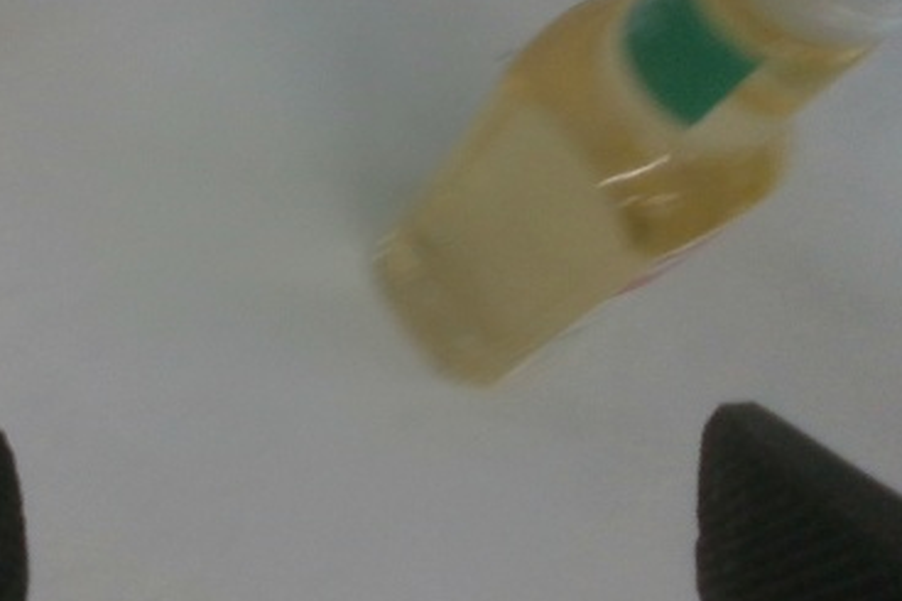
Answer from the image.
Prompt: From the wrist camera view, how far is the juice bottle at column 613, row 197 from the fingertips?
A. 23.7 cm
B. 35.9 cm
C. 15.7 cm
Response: C

